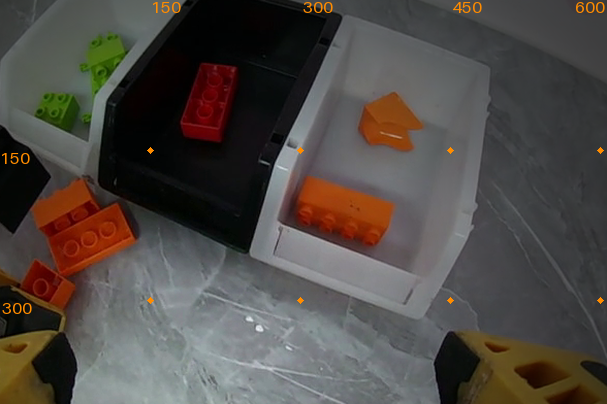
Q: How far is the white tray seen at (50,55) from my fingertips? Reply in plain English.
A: Estimated at 13.6 inches.
